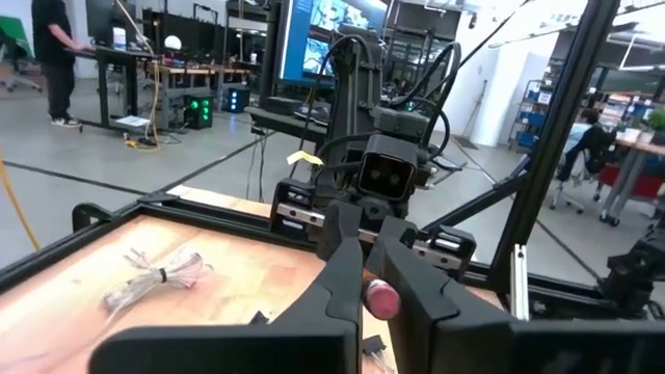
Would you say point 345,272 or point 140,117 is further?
point 140,117

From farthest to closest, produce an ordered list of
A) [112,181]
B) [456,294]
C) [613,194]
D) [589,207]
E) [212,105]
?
[212,105], [589,207], [613,194], [112,181], [456,294]

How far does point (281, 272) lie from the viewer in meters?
0.581

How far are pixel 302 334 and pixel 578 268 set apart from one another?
3440 mm

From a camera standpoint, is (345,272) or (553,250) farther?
(553,250)

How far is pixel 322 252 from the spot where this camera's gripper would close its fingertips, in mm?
199

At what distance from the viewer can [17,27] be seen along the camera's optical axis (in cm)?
506.1

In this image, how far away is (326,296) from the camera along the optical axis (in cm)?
6.8

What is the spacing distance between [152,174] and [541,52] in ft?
17.983

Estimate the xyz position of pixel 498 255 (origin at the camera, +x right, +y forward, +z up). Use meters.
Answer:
(0.305, 0.626, -0.120)

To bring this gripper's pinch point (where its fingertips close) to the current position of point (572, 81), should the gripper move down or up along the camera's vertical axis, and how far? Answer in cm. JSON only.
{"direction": "up", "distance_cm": 18.8}

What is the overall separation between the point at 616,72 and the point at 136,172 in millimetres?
6489

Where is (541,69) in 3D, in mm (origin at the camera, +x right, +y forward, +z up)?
(3123, 5037, 1838)

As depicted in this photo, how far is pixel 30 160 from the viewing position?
2926 millimetres

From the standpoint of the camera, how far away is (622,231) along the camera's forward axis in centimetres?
381.0

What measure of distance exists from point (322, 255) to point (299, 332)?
0.272m

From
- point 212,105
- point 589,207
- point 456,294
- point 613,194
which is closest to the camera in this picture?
point 456,294

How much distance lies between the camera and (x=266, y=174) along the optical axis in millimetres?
3506

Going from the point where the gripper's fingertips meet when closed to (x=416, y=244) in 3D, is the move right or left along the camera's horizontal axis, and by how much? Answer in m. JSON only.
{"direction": "right", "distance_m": 0.064}

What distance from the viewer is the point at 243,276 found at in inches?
21.67

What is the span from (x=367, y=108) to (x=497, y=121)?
5.638 m

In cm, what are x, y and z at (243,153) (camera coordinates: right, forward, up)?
(-112.3, 413.1, 45.9)

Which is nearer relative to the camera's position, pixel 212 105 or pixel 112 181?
pixel 112 181

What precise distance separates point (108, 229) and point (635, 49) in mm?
6659

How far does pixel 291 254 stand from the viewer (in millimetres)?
640

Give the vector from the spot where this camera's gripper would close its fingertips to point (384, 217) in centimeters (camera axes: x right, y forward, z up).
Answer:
(3.2, 17.9, -0.4)

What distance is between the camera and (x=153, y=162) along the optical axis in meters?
3.378
